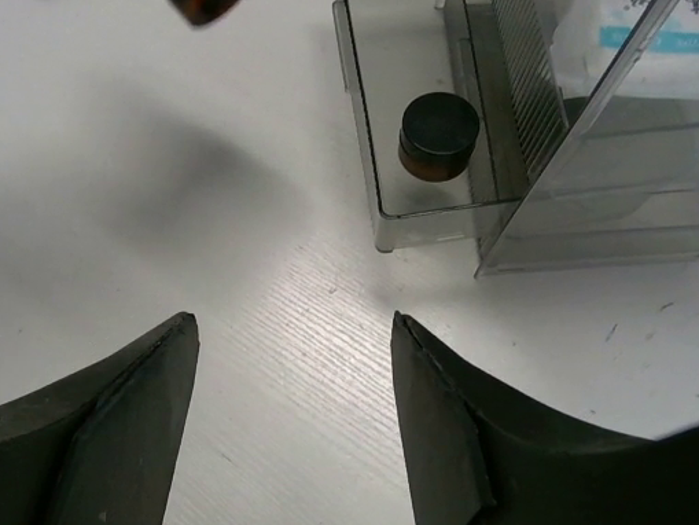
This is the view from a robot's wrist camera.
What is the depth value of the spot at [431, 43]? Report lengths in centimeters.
Roughly 46.0cm from the viewpoint.
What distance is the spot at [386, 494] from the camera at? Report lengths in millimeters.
It's roughly 329mm from the lens.
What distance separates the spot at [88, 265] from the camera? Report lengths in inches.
Depth: 15.0in.
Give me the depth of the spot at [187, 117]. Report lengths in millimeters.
Depth: 430mm.
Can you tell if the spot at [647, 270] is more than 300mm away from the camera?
yep
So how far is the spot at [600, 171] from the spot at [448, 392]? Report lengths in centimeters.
Close to 20.6cm.
